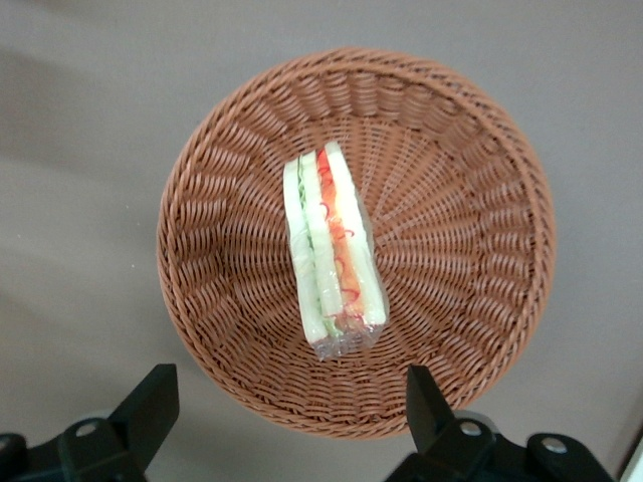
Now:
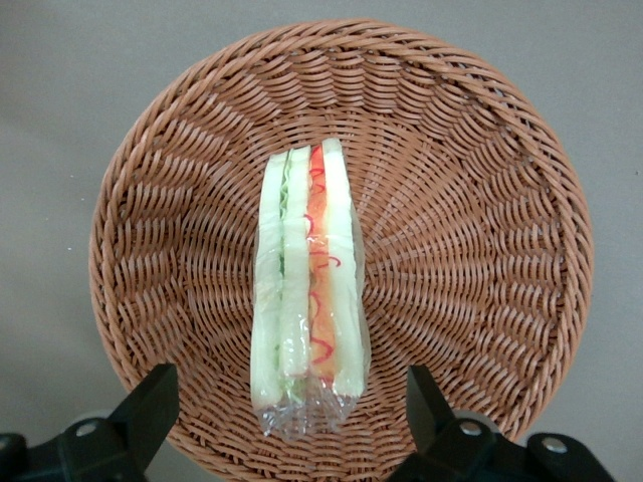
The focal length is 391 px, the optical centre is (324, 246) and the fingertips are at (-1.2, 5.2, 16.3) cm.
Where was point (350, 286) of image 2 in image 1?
[364, 248]
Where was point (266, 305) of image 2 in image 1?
[304, 272]
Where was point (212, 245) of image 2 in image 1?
[248, 243]
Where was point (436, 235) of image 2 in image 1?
[427, 205]
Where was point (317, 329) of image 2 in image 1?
[345, 282]
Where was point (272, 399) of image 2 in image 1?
[321, 334]
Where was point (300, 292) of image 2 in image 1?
[328, 257]
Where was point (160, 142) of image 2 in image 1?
[199, 166]
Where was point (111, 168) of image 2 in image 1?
[165, 193]
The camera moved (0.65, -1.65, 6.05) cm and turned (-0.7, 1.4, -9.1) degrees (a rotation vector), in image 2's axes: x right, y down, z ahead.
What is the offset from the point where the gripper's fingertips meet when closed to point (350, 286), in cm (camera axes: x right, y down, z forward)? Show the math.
In image 1: (364, 248)
Lens distortion: small
Without the rotation = (364, 248) rotated by (0.7, -1.4, 9.1) degrees = (354, 249)
Parallax in y = 249 - 286 = -37 px
Pixels from centre = 249 - 246 = 3 px
Depth = (focal length * move down - pixels from centre * move ahead) / parallax = (391 * (-1.65) - 3 * 6.05) / (-37) = (-645.15 - 18.15) / (-37) = -663.3 / (-37) = 17.9 cm
Right of the camera = (x - centre x) * depth / focal length = (350 - 324) * 17.9 / 391 = 1.2 cm
Down from the camera = (y - centre y) * depth / focal length = (286 - 246) * 17.9 / 391 = 1.8 cm
Offset = (right, down, depth) - fingertips = (1.2, 1.8, 17.9) - (-1.2, 5.2, 16.3) = (2.4, -3.4, 1.6) cm
Between the fingers? no
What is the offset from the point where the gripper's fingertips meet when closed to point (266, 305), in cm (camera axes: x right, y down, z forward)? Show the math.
In image 1: (304, 272)
Lens distortion: small
Without the rotation = (304, 272) rotated by (0.7, -1.4, 9.1) degrees = (291, 263)
Parallax in y = 263 - 305 = -42 px
Pixels from centre = 263 - 246 = 17 px
Depth = (focal length * move down - pixels from centre * move ahead) / parallax = (391 * (-1.65) - 17 * 6.05) / (-42) = (-645.15 - 102.85) / (-42) = -748 / (-42) = 17.8 cm
Right of the camera = (x - centre x) * depth / focal length = (266 - 324) * 17.8 / 391 = -2.6 cm
Down from the camera = (y - centre y) * depth / focal length = (305 - 246) * 17.8 / 391 = 2.7 cm
Offset = (right, down, depth) - fingertips = (-2.6, 2.7, 17.8) - (-1.2, 5.2, 16.3) = (-1.4, -2.5, 1.5) cm
Between the fingers? no
